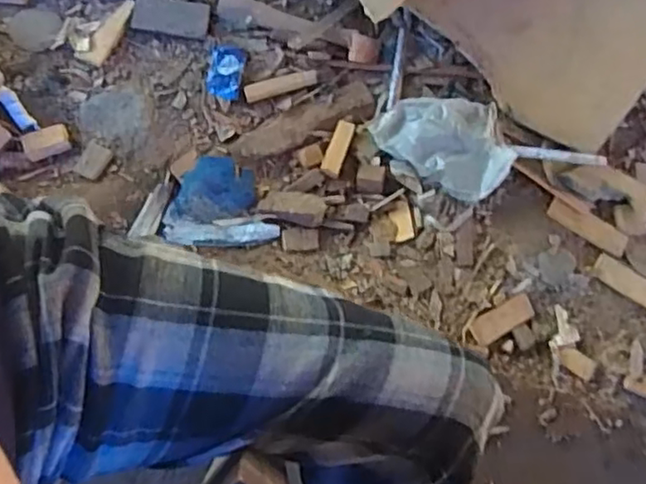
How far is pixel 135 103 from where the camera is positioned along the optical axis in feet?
3.628

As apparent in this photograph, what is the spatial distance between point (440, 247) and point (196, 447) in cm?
70.5

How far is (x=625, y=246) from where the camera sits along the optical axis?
1.128 metres

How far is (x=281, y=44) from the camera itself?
1.159 metres

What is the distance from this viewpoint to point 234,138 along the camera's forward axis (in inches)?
44.51

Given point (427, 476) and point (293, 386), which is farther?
point (427, 476)

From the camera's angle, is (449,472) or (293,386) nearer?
(293,386)

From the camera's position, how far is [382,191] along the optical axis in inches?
44.51

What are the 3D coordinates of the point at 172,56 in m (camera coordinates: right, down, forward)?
(-0.284, -0.349, 1.154)

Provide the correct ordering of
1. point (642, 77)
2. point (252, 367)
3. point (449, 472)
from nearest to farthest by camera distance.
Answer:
point (252, 367), point (449, 472), point (642, 77)

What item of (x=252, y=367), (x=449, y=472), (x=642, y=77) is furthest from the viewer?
(x=642, y=77)

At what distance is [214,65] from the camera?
45.14 inches

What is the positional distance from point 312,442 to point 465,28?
896 mm

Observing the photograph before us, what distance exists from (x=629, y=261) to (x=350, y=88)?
57.3 centimetres

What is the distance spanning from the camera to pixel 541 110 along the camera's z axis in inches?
44.45

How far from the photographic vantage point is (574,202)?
3.695 feet

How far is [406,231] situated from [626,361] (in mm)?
413

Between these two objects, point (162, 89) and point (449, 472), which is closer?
point (449, 472)

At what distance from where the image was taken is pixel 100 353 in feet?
1.371

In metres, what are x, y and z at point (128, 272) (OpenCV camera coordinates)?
(-0.137, 0.021, 0.444)

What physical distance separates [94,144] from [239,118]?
25.9cm

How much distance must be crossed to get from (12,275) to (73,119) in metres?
0.789

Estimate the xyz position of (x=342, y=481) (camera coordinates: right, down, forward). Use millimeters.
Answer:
(16, 200, 563)
